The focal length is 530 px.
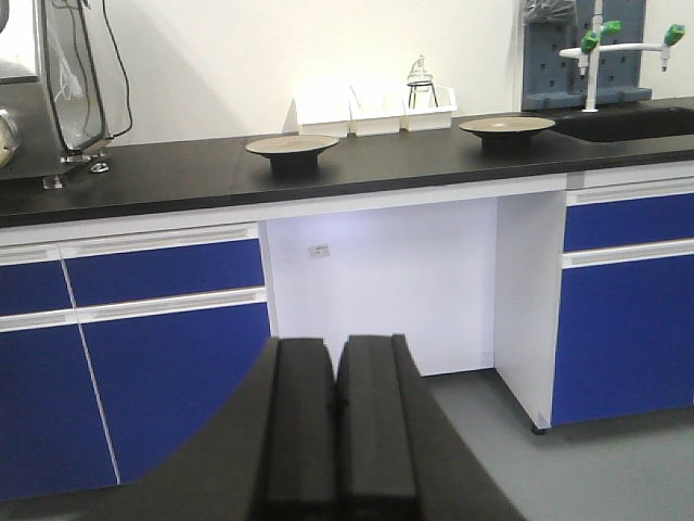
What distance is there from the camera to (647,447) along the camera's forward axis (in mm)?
1364

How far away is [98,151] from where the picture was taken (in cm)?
154.1

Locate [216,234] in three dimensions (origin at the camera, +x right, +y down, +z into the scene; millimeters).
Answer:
(-241, -4, 1086)

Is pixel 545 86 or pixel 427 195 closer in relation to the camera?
pixel 427 195

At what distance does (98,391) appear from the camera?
1.164 meters

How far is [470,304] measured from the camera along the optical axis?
1.609 metres

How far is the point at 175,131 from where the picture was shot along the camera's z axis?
170.6 cm

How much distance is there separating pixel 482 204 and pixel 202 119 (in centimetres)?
90.1

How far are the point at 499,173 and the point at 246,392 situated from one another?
106.0 cm

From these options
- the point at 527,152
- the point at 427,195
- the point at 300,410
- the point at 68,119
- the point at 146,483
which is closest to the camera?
the point at 146,483

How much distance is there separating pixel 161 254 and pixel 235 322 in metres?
0.215

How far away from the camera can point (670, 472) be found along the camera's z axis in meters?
1.283

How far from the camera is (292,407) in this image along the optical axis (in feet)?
0.302

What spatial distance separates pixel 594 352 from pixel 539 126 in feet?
1.805

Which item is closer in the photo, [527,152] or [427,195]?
[427,195]

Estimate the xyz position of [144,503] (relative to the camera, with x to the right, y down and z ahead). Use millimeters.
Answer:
(-23, 32, 64)

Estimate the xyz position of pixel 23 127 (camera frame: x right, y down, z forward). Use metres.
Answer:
(-0.648, -0.228, 1.123)

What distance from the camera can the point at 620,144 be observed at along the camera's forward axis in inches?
47.02

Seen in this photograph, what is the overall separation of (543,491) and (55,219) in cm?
121.4

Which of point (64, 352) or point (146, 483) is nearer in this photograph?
point (146, 483)

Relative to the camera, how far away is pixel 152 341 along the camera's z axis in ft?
3.748

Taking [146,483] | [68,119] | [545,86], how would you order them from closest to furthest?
[146,483] → [68,119] → [545,86]

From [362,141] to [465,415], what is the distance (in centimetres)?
82.4
